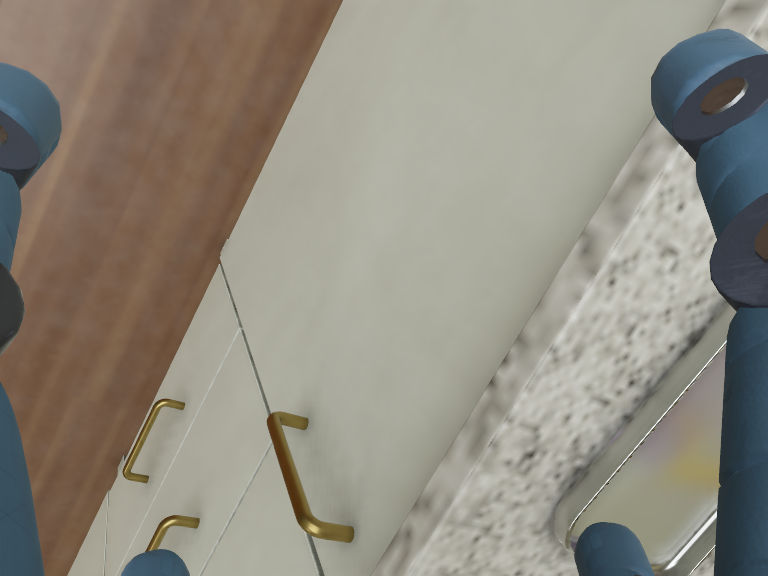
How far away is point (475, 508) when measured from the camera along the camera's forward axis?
353 millimetres

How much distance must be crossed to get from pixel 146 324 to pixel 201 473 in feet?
1.519

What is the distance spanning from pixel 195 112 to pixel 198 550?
2.248ft

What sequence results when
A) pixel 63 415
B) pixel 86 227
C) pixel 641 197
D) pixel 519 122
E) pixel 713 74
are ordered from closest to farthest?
pixel 713 74 → pixel 641 197 → pixel 519 122 → pixel 86 227 → pixel 63 415

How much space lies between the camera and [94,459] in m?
1.209

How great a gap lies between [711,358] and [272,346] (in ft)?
1.573

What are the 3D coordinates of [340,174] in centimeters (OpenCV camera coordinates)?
(-5.1, -13.3, 71.0)

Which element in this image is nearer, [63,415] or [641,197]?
[641,197]

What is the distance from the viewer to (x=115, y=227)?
1.046 meters

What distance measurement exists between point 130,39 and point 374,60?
444 millimetres

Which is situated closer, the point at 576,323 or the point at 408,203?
the point at 576,323

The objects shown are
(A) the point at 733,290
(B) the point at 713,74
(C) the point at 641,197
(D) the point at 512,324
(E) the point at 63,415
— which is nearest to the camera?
(A) the point at 733,290

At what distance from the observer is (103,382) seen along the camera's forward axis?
1.151 m

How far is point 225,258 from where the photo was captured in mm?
1007

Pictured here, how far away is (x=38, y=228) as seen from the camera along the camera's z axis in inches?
39.55

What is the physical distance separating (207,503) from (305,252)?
31.5 cm

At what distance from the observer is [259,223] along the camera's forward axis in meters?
0.913

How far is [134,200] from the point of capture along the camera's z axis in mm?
1039

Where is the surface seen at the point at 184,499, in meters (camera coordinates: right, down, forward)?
(-0.256, 0.271, 0.779)

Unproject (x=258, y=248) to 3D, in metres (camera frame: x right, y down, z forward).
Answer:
(-0.181, -0.057, 0.876)

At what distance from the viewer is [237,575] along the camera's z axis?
58.4cm

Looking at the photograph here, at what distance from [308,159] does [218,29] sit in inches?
13.06

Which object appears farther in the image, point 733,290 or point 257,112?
point 257,112
